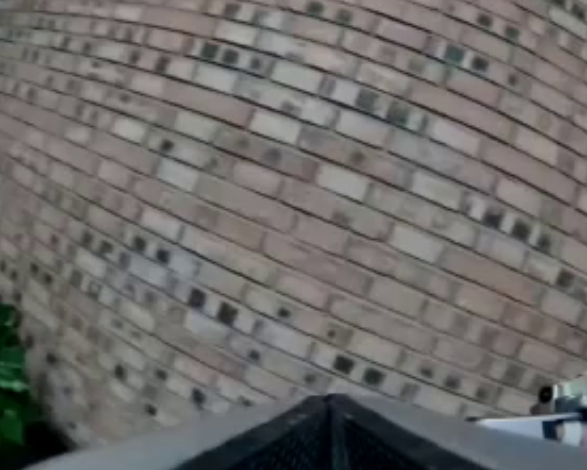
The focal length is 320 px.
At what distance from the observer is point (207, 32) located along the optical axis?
2.318ft

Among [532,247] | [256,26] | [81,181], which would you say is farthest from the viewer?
[81,181]

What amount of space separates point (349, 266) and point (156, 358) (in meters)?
0.547

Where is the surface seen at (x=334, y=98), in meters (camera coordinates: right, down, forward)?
(0.085, -0.294, 0.654)

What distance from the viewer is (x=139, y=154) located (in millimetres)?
751

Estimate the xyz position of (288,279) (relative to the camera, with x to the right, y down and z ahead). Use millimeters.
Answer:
(-12, 96, 686)

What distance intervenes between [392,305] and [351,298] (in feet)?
0.285

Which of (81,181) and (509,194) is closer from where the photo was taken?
(509,194)

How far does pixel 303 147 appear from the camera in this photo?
67.1 cm

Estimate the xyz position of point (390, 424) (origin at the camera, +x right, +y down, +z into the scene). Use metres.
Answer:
(0.027, 0.054, 0.080)

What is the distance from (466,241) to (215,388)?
26.55 inches

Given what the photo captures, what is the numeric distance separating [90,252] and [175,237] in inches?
10.95

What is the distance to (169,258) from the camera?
2.451 feet

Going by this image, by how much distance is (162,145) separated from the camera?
73.7cm

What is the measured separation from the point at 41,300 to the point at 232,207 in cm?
71.0

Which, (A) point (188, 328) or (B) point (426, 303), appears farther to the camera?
(A) point (188, 328)

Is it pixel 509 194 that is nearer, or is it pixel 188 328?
pixel 509 194

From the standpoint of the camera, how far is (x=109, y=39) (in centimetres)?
76.6

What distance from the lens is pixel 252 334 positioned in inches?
27.93

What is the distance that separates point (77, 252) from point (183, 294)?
35.4 centimetres

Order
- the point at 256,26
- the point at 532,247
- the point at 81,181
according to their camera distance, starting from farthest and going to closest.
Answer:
1. the point at 81,181
2. the point at 256,26
3. the point at 532,247

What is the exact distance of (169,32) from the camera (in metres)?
0.727

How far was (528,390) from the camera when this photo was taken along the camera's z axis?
0.582m
